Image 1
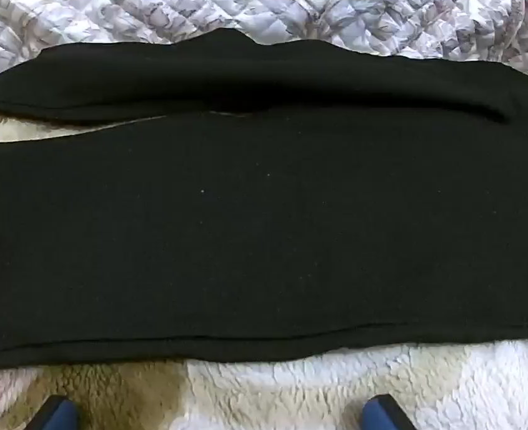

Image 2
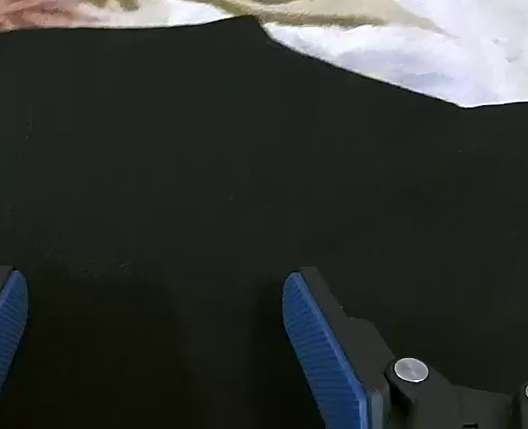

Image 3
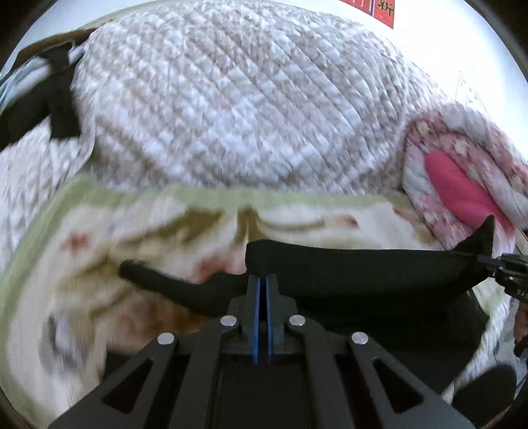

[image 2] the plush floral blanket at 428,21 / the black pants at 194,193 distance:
8.4 in
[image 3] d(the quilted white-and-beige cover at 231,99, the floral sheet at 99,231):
13.9 in
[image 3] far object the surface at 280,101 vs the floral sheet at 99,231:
the surface at 280,101
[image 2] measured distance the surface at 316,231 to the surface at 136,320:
2.5 in
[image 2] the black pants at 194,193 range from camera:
6.4 in
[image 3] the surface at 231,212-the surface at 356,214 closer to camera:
the surface at 231,212
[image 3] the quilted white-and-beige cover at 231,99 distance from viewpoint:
14.2 in
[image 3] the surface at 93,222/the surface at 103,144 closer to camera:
the surface at 93,222
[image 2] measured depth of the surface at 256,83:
7.9 in
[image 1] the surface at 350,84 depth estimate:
9.8 in
